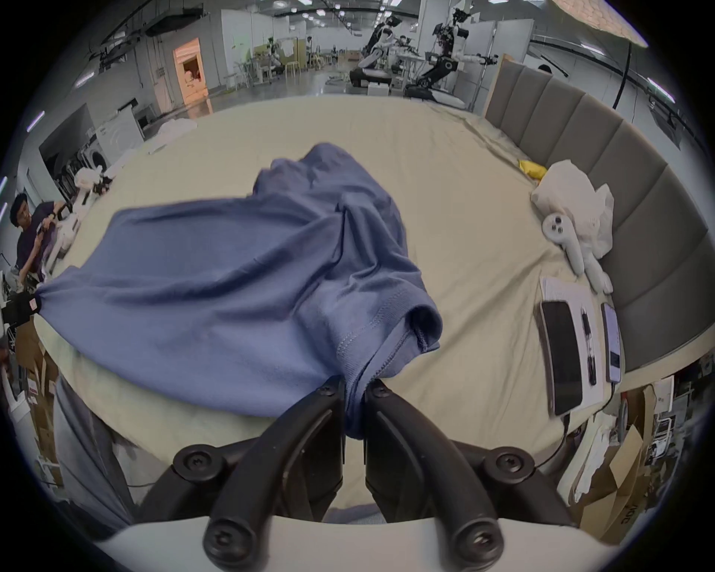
Is it the case that pixel (272,302) is closer to the camera than pixel (445,285)? True or false?
=> true
what is distance of pixel (508,441) to the camera
=> 142 mm
Measure pixel (440,427) to pixel (172,252), straight line.
=> 364 mm
